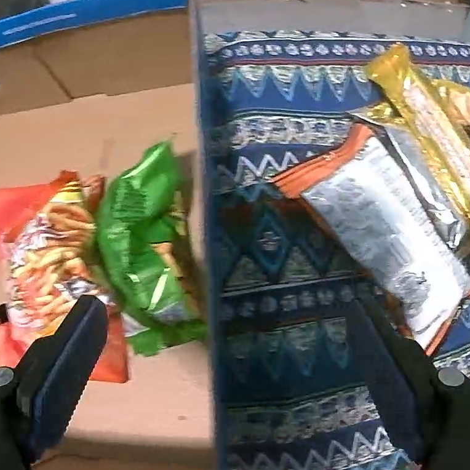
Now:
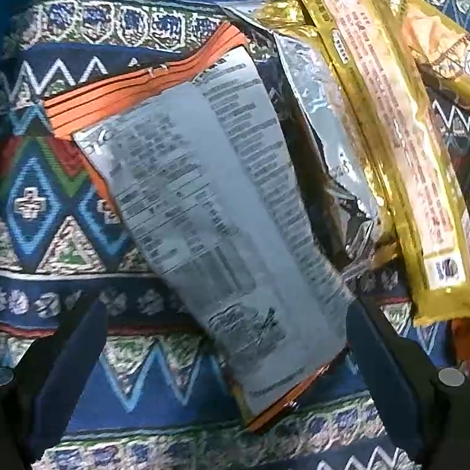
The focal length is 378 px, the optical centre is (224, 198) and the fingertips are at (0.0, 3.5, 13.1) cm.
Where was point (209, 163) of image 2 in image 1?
[379, 199]
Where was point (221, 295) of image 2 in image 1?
[398, 268]
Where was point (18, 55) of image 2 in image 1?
[232, 153]
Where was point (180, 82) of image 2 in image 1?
[349, 160]
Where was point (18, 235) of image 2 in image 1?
[264, 262]
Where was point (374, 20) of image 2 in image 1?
[436, 107]
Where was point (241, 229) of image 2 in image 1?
[401, 230]
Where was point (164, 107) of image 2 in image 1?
[348, 173]
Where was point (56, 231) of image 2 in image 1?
[288, 256]
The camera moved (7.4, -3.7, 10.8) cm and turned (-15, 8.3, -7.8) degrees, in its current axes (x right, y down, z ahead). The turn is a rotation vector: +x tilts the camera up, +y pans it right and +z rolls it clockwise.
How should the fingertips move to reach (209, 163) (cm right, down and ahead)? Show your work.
Same point in image 1: (379, 199)
Lens distortion: too large to triangulate
Depth by eye ≈ 12.8 cm
Right of the camera = (x - centre x) * depth / focal length = (209 - 224) * 12.8 / 378 = -0.5 cm
Down from the camera = (y - centre y) * depth / focal length = (163 - 198) * 12.8 / 378 = -1.2 cm
From the fingertips = (right, down, depth) - fingertips = (-0.5, -1.2, 12.8) - (0.0, 3.5, 13.1) = (-0.5, -4.7, -0.3) cm
Between the fingers? no
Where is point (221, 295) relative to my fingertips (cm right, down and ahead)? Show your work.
Same point in image 1: (398, 268)
Lens distortion: too large to triangulate
Depth by eye ≈ 13.0 cm
Right of the camera = (x - centre x) * depth / focal length = (221 - 224) * 13.0 / 378 = -0.1 cm
Down from the camera = (y - centre y) * depth / focal length = (295 - 198) * 13.0 / 378 = 3.3 cm
From the fingertips = (right, down, depth) - fingertips = (-0.1, 3.3, 13.0) - (0.0, 3.5, 13.1) = (-0.1, -0.2, -0.1) cm
Between the fingers? yes
